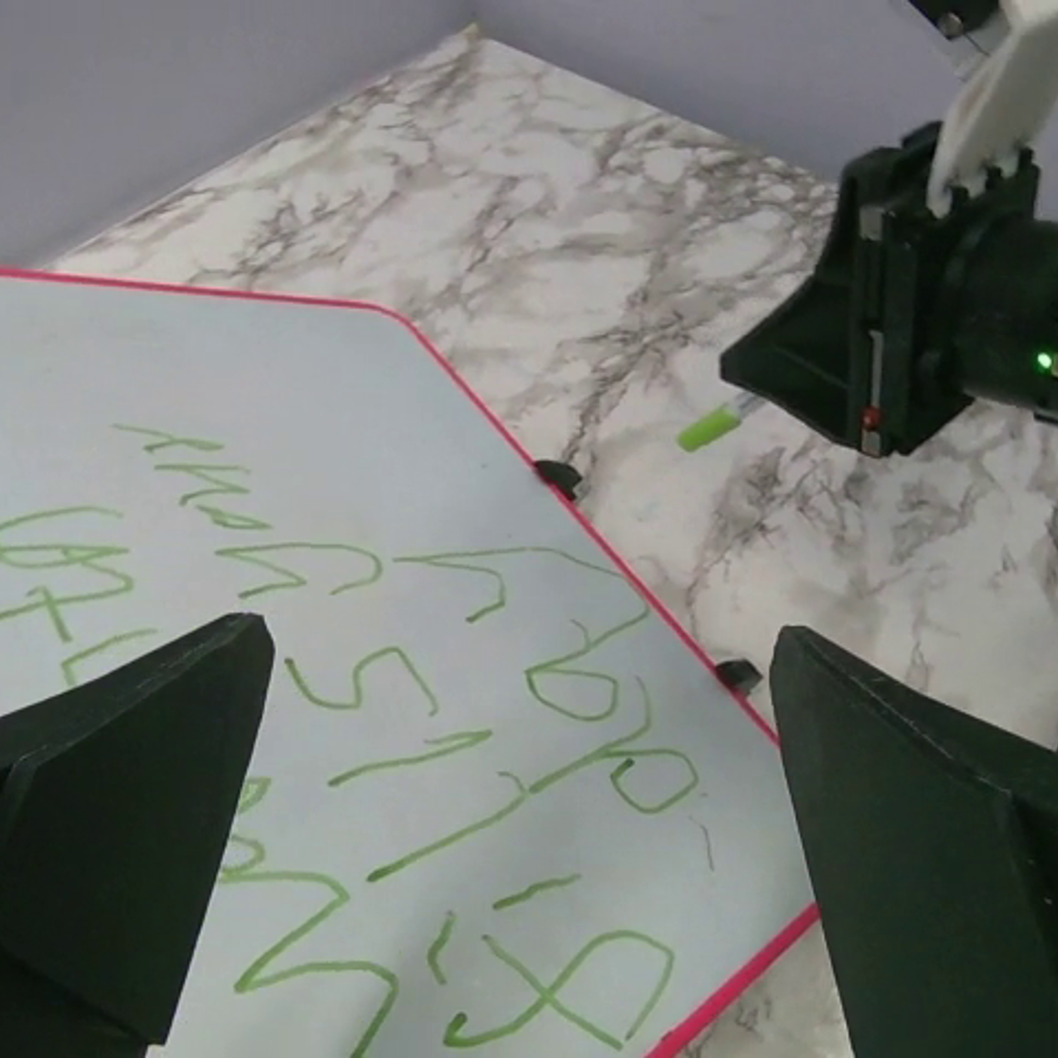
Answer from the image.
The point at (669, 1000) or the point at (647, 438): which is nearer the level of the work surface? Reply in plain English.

It's the point at (647, 438).

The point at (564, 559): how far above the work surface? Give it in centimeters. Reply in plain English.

Its height is 4.6 cm.

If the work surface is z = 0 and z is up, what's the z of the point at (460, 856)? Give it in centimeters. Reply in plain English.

It's 11.8 cm up.

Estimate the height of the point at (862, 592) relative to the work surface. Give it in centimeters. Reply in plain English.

Its height is 0.0 cm.

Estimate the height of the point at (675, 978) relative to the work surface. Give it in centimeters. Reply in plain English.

Its height is 9.5 cm.

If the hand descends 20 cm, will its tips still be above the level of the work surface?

Yes.

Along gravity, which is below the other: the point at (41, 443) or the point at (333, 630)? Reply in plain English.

It's the point at (333, 630).

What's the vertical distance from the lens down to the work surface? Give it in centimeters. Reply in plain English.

The camera is at 40.5 cm.

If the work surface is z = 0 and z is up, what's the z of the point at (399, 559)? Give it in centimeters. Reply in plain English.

It's 9.1 cm up.

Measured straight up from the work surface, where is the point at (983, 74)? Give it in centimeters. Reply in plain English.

It's 29.4 cm up.

